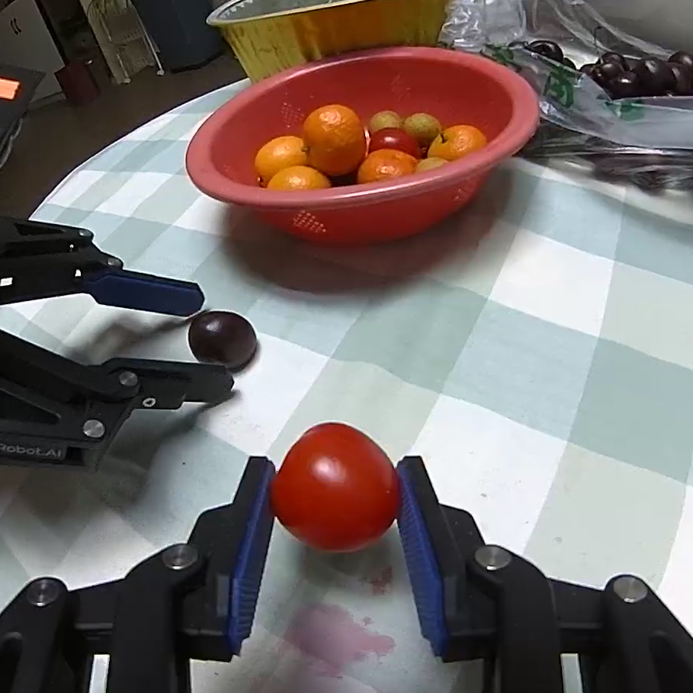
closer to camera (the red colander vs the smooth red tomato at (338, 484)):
the smooth red tomato
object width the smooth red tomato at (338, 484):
3.0 cm
